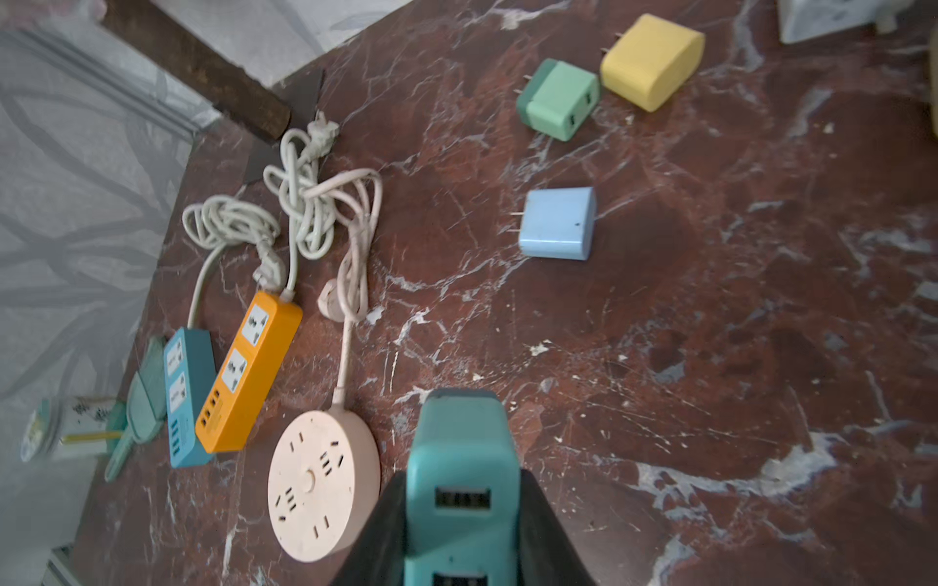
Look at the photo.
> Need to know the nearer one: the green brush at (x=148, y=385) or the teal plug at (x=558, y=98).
The teal plug
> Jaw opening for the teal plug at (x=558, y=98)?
Approximately 51 millimetres
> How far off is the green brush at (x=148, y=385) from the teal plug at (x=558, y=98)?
Approximately 632 millimetres
